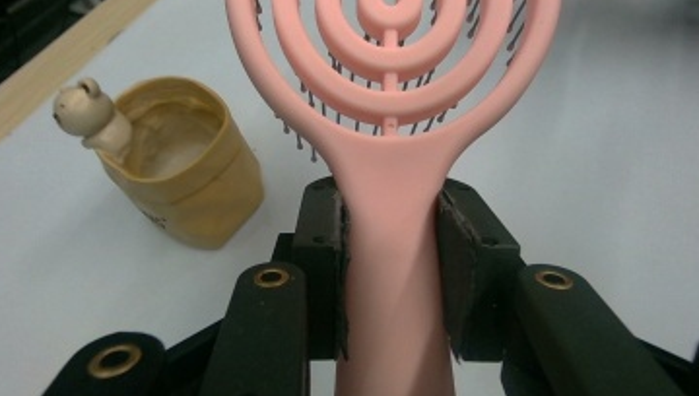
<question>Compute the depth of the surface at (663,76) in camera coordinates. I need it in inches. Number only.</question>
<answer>12</answer>
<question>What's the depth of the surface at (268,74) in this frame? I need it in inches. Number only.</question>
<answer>3</answer>
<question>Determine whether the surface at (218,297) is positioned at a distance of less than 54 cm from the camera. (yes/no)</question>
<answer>Yes</answer>
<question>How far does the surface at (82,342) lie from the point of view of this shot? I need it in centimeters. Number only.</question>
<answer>24</answer>
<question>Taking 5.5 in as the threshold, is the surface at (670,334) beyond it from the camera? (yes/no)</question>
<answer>Yes</answer>
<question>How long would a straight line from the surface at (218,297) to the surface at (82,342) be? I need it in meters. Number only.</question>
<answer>0.08</answer>
